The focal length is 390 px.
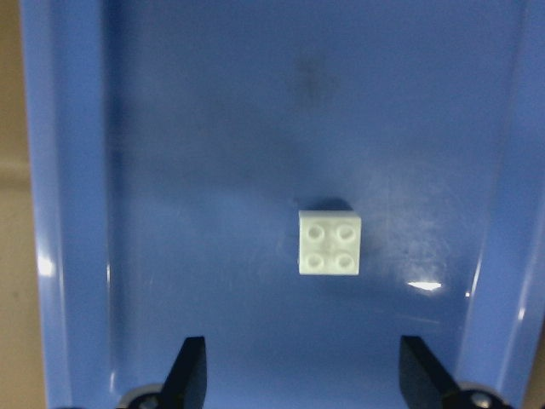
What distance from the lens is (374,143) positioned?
238 mm

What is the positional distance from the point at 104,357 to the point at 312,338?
13.7 cm

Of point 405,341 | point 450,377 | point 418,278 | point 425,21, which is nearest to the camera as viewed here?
point 450,377

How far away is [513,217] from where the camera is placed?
0.754ft

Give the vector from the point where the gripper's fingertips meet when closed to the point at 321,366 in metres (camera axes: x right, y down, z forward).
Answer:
(0.019, 0.054, 0.112)

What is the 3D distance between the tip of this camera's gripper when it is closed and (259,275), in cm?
10.1

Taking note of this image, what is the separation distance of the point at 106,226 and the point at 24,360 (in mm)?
136

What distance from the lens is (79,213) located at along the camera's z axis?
22.4 centimetres

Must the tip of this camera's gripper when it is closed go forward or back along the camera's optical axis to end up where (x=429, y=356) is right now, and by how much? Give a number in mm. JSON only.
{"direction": "back", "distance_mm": 28}

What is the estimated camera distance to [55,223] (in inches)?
8.63

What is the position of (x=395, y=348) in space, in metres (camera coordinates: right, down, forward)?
(0.082, 0.100, 0.271)

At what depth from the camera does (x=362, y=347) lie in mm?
271

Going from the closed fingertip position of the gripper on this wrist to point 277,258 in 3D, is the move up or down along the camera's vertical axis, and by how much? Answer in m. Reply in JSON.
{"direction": "up", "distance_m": 0.023}

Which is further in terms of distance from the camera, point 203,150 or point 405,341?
point 203,150

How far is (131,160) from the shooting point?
0.24m

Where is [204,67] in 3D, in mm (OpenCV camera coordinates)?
(-42, -80, 231)

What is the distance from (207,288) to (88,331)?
76 millimetres

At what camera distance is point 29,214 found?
0.841 ft

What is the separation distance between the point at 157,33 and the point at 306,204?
133 millimetres

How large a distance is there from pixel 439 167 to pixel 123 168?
19.2 centimetres

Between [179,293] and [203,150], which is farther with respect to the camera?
[179,293]

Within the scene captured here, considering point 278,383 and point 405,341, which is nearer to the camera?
point 405,341

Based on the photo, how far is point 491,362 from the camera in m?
0.25

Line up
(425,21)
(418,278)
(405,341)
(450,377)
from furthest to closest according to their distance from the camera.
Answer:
(418,278) > (425,21) > (405,341) > (450,377)

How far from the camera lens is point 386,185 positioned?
24.2 cm

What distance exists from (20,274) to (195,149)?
0.15m

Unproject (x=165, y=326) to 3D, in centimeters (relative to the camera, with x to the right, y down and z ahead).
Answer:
(-7.5, 8.4, 26.8)
